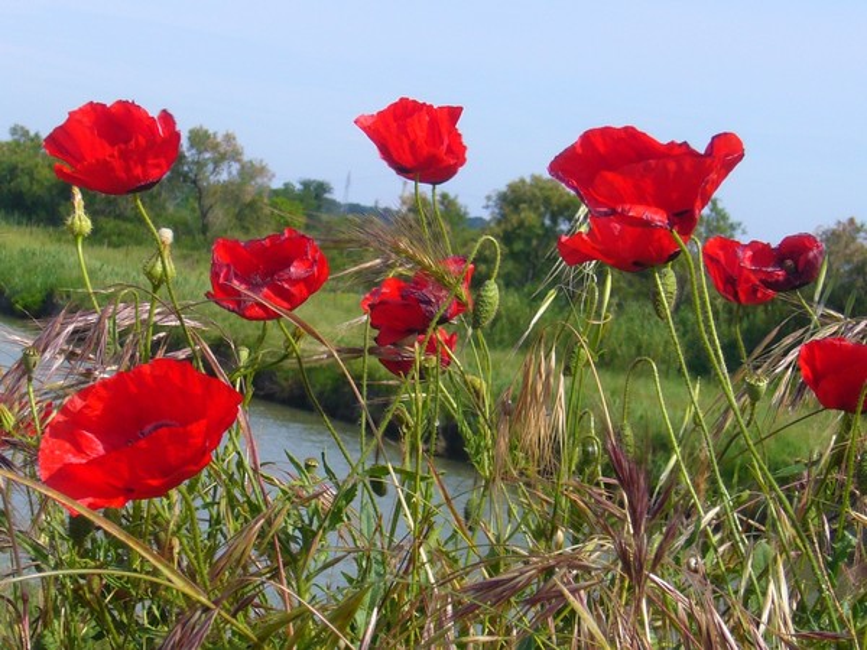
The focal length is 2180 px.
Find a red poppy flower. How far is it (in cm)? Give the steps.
Location: (136, 434)
Edge pixels: (39, 475), (237, 392)
Apparent size = √((237 − 39)² + (475 − 392)²) = 215 px
Physical size ≈ 7.3 cm
Depth = focal length × physical size ÷ apparent size = 2180 × 7.3 ÷ 215 = 74.0 cm
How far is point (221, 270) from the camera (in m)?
0.898
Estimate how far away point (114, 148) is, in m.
0.885
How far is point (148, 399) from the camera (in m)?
0.758
